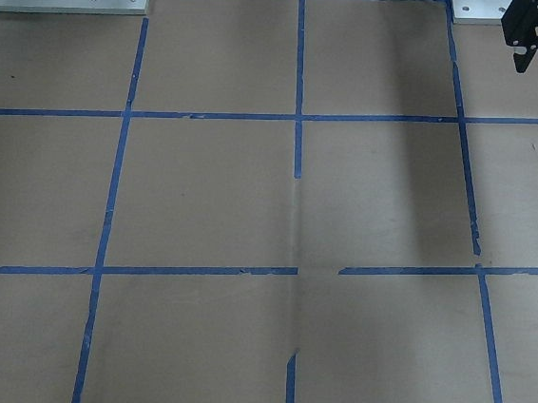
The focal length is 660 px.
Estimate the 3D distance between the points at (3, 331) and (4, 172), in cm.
22.4
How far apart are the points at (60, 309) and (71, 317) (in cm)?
2.0
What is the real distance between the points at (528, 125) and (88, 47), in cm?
67.8
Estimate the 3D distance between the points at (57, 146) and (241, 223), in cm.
28.8
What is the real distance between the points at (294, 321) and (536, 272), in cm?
32.2
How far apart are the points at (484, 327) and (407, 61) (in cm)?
42.7
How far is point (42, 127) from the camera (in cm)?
94.4
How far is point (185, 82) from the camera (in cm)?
99.3
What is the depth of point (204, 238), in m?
0.870
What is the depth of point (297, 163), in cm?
93.4
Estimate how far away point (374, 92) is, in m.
1.000
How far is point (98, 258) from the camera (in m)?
0.853
